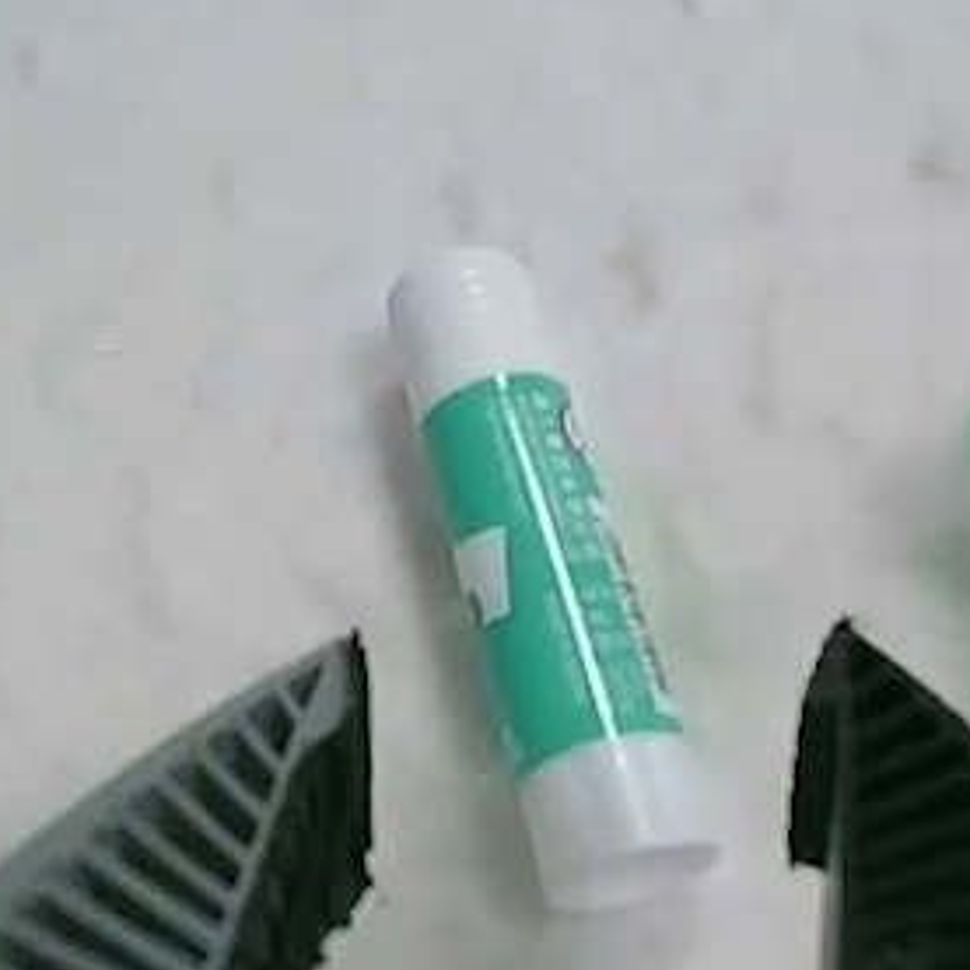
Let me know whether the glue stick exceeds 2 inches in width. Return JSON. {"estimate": false}
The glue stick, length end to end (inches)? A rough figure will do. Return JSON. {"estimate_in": 4}
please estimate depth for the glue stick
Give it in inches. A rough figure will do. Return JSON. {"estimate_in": 8}
